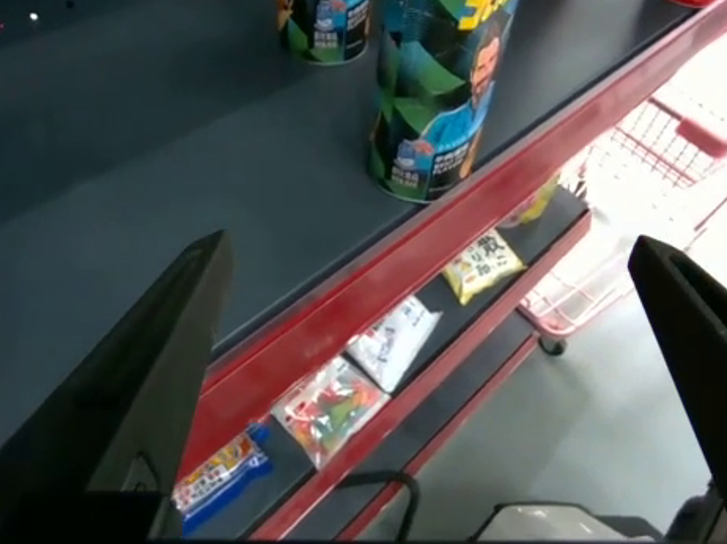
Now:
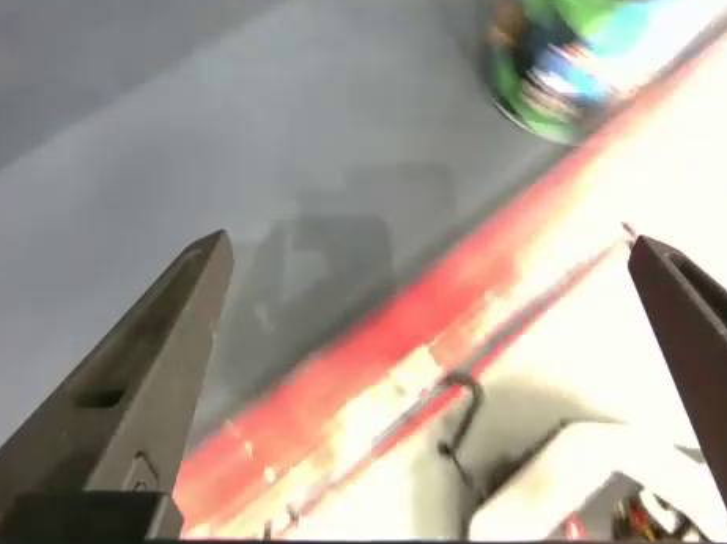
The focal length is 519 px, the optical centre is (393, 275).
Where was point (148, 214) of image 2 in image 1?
[154, 228]
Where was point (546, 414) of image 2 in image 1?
[479, 505]
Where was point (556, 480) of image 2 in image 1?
out of view
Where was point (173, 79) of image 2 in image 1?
[172, 143]
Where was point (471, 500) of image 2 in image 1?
out of view
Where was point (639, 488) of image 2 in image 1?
out of view
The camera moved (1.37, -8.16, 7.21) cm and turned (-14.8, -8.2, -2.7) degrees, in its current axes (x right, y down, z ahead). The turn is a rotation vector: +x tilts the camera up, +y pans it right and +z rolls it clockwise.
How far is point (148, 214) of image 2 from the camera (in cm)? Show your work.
Match in image 1: (154, 228)
Lens distortion: small
Corrected for the turn = (154, 228) rotated by (14.8, 8.2, 2.7) degrees = (234, 83)
Shift in y = 83 − 214 = -131 px
Pixels from centre = 83 − 275 = -192 px
Depth = (focal length × move down − pixels from centre × move ahead) ÷ shift = (519 × (-8.16) − (-192) × 7.21) ÷ (-131) = (-4235.04 − (-1384.32)) ÷ (-131) = -2850.72 ÷ (-131) = 21.8 cm
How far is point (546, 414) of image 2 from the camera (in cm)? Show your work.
Match in image 1: (479, 505)
Lens distortion: small
Corrected for the turn = (479, 505) rotated by (14.8, 8.2, 2.7) degrees = (541, 368)
Shift in y = 368 − 414 = -46 px
Pixels from centre = 368 − 275 = 93 px
Depth = (focal length × move down − pixels from centre × move ahead) ÷ shift = (519 × (-8.16) − 93 × 7.21) ÷ (-46) = (-4235.04 − 670.53) ÷ (-46) = -4905.57 ÷ (-46) = 106.6 cm
